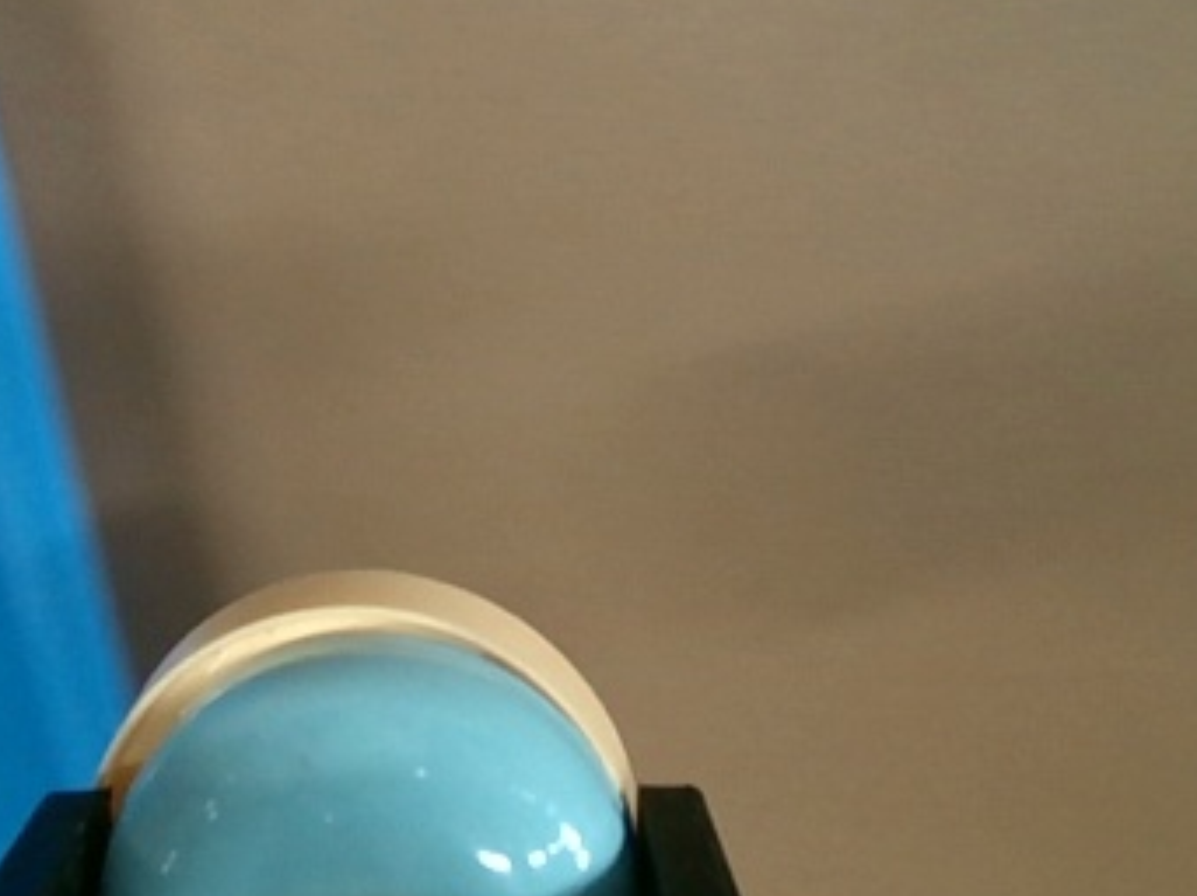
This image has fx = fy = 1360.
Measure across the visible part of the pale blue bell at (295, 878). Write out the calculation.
Physical span ~ 5.3 cm
Edge pixels: (103, 878), (635, 878)
Span in pixels = 635 - 103 = 532 px
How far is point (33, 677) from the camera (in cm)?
29.0
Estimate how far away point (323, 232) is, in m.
0.277
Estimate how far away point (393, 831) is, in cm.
12.5
